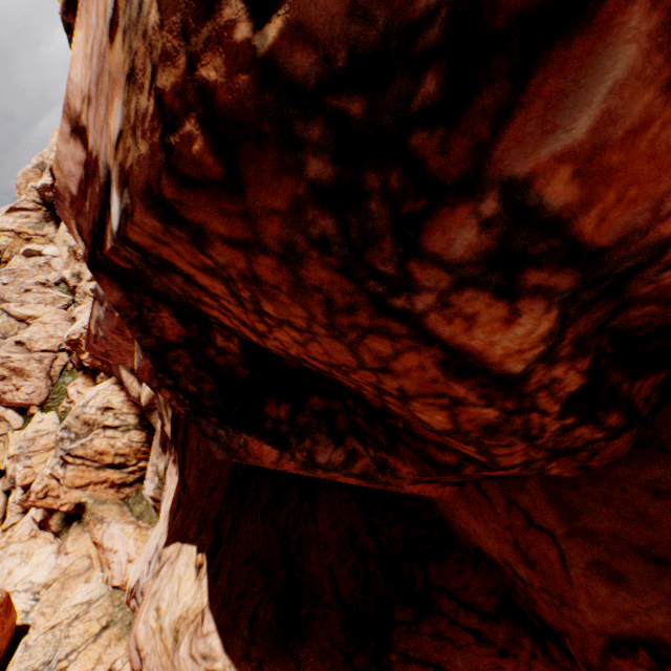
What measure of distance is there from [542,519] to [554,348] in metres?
3.32

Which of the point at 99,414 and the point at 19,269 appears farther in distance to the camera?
the point at 19,269

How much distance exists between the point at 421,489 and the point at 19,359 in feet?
159

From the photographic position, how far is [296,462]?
587cm

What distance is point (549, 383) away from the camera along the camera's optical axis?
3.03 metres

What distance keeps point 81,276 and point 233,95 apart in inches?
2160

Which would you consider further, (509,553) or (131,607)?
(131,607)

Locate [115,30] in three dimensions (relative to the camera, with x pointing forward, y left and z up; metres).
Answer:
(3.12, 2.04, 2.83)

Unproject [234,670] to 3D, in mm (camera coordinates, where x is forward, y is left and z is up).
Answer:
(8039, 2424, -8027)

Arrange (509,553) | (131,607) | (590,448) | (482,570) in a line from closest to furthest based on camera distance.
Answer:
(590,448) < (509,553) < (482,570) < (131,607)

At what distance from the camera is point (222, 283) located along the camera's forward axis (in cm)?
340

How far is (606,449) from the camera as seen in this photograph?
12.9 feet

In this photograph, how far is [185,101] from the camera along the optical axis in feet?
7.23

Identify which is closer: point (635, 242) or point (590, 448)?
point (635, 242)

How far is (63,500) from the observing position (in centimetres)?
2970

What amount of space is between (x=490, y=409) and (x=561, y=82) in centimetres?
262

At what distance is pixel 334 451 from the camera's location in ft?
18.6

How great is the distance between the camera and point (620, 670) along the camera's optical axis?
4.04 metres

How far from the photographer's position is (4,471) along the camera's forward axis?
1474 inches

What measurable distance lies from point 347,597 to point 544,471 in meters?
6.17

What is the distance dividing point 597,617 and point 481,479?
195 cm

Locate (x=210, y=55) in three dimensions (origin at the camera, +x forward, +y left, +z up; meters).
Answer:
(2.06, 0.77, 1.72)

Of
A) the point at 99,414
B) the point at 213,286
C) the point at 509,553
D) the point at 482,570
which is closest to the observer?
the point at 213,286
